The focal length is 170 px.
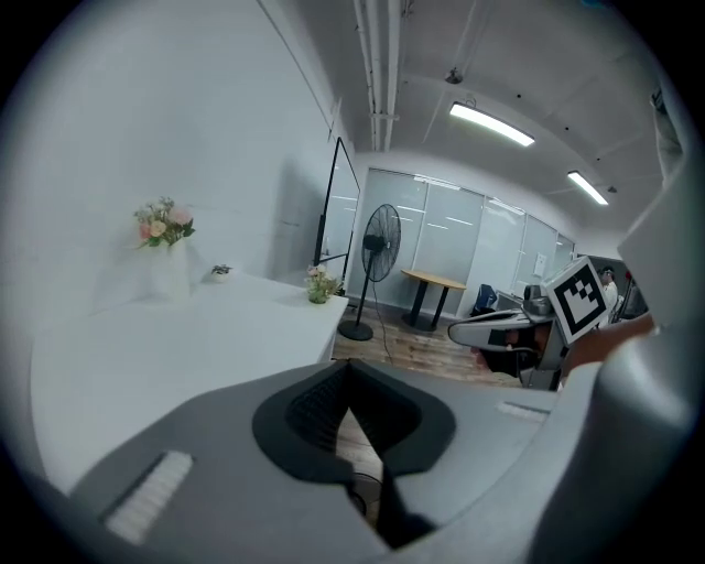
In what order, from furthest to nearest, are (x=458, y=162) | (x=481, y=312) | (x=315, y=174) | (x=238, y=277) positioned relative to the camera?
(x=458, y=162), (x=481, y=312), (x=315, y=174), (x=238, y=277)

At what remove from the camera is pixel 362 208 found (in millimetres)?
2840

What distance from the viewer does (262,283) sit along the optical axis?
722mm

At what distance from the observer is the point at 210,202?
52.5 centimetres

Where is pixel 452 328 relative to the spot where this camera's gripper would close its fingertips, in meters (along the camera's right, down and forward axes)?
(0.127, 0.013, 0.083)

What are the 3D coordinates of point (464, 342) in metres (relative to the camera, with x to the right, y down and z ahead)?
(0.144, 0.080, 0.177)

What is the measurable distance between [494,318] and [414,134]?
376.2cm

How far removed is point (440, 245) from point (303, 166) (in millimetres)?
2588

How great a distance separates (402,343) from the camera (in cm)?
182.0

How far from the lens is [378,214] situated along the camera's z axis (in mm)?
1618

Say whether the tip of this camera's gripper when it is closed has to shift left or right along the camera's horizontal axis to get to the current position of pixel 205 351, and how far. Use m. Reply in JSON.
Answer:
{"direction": "left", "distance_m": 0.302}

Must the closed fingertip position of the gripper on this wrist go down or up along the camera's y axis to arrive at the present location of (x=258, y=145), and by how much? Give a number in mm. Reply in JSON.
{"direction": "up", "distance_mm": 742}

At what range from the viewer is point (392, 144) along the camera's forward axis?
8.423ft

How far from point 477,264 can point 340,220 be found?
2.81 m

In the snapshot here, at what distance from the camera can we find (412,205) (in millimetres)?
2722

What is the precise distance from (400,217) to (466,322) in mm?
2933

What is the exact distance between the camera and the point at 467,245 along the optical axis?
268.1cm

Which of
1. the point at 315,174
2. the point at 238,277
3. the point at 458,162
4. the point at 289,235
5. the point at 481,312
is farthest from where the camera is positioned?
the point at 458,162

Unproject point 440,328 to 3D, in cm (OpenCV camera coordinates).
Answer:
(142.7, 79.6, 236.2)

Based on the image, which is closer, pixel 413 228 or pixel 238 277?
pixel 238 277

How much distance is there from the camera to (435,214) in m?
2.69

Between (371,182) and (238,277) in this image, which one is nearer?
(238,277)

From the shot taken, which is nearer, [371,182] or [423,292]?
[423,292]

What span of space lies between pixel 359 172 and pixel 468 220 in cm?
220.6

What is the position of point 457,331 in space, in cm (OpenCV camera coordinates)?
(13.8, 6.8, 18.5)

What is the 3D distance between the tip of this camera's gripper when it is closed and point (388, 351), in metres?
1.71

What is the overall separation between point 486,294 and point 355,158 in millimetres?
3319
